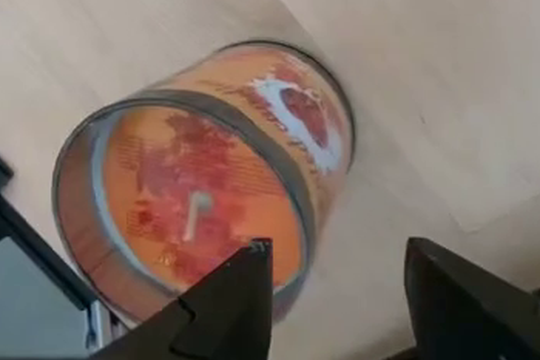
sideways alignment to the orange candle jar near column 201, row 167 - 3 cm left
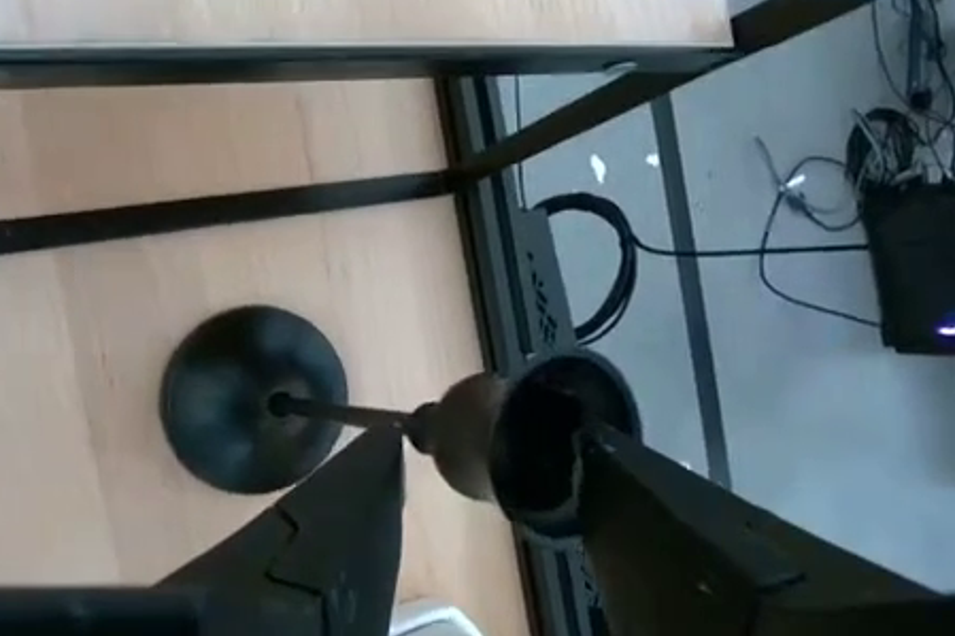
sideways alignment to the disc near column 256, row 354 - 7 cm left
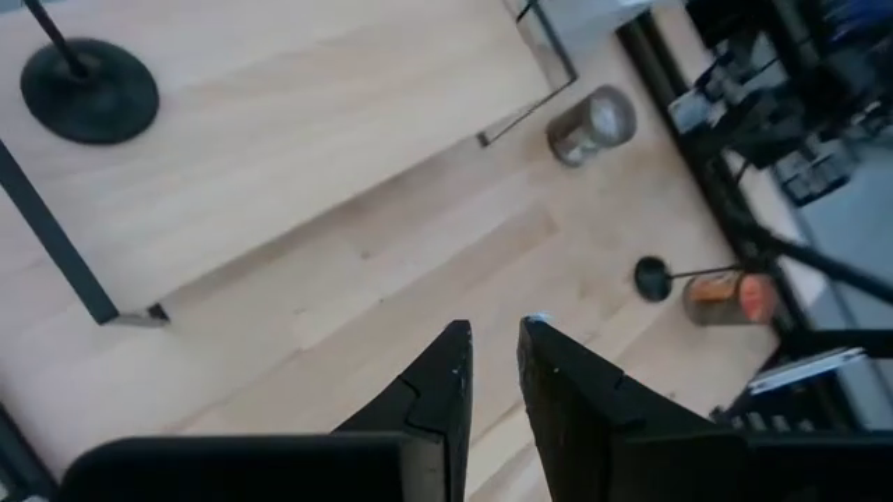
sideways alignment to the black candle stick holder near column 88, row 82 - 23 cm left
